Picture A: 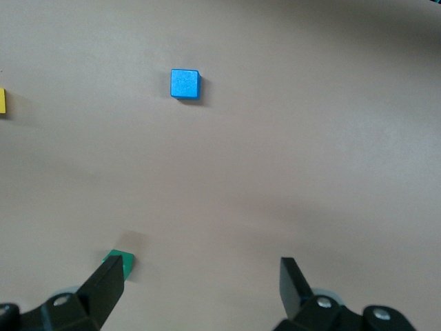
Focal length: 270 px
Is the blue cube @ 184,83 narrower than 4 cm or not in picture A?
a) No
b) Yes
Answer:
a
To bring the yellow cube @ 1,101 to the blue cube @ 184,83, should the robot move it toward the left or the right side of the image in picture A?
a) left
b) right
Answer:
b
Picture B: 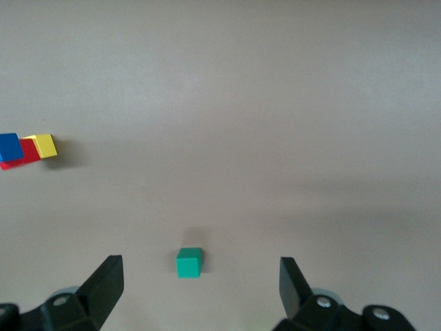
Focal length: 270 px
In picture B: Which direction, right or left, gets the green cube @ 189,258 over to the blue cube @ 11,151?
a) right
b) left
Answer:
b
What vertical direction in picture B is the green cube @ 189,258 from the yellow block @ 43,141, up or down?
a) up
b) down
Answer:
b
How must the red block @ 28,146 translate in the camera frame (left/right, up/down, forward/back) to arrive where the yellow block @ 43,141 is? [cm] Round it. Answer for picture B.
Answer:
1 cm to the right, 1 cm up, 4 cm forward.
